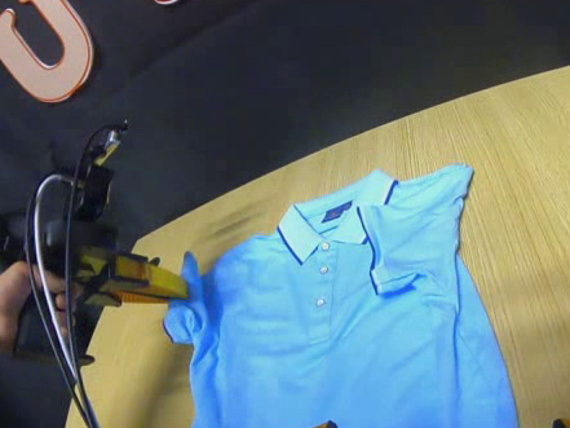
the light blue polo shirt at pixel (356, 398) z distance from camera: 11.4 inches
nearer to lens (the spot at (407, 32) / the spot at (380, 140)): the spot at (407, 32)
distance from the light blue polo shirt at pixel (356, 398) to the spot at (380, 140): 17.4 inches
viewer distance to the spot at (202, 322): 18.6 inches
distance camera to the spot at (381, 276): 13.9 inches
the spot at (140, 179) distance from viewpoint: 30.5 inches
